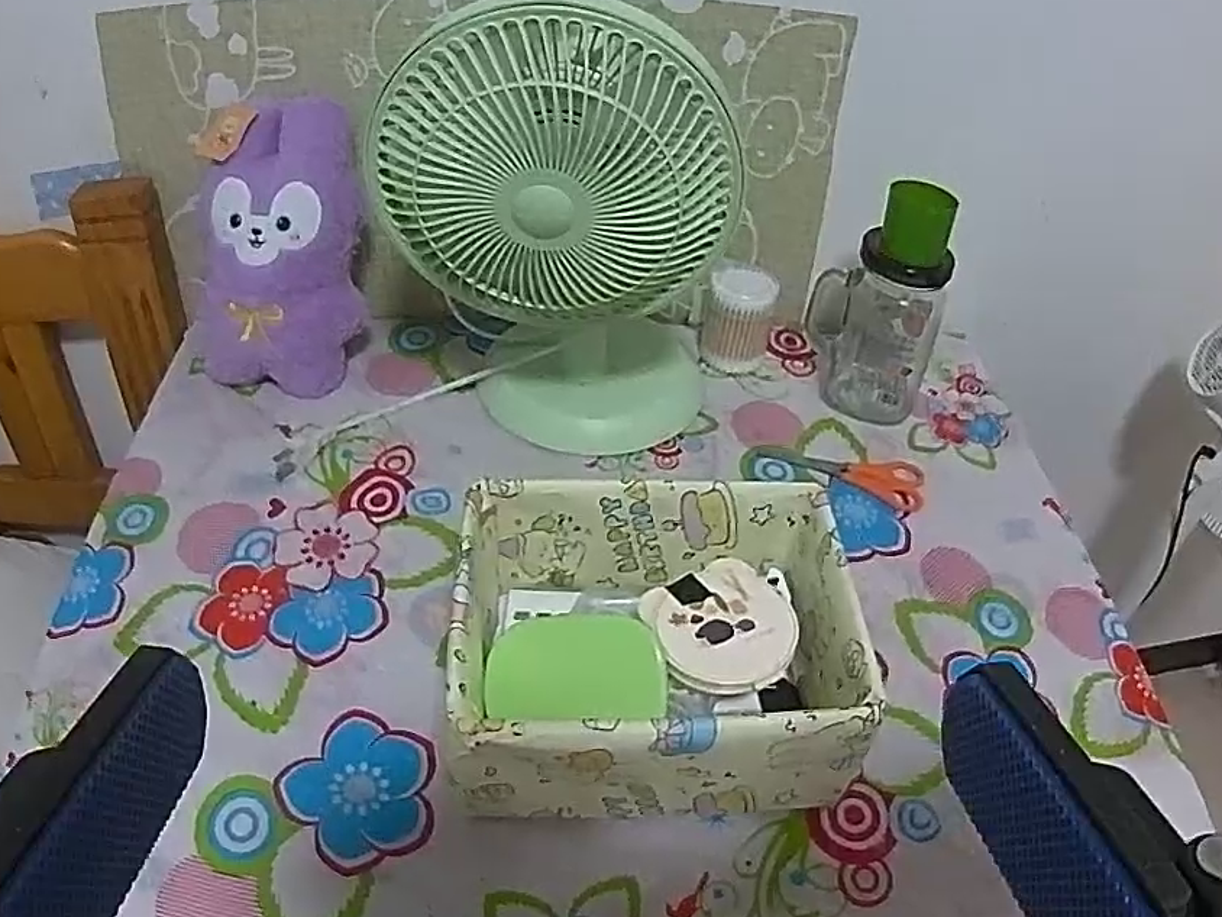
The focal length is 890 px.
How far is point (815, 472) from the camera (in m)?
0.647
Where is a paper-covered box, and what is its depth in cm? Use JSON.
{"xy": [659, 762], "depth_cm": 37.8}
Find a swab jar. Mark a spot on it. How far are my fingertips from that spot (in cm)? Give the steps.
Where the fingertips would meet: at (566, 632), depth ≈ 13.1 cm
Swab jar: at (742, 315), depth ≈ 70.6 cm
Forward = object depth - fingertip depth = 70.6 - 13.1 = 57.5 cm
Right of the fingertips ≈ 14.0 cm
Down from the fingertips ≈ -10.3 cm
Distance = √(forward² + right² + down²) = √(57.5² + 14.0² + (-10.3)²) = 60.1 cm
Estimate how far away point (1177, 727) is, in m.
1.238
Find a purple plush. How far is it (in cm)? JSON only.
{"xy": [275, 255], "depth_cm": 63.7}
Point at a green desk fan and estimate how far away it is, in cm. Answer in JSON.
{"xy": [558, 213], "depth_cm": 48.7}
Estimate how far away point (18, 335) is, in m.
0.739
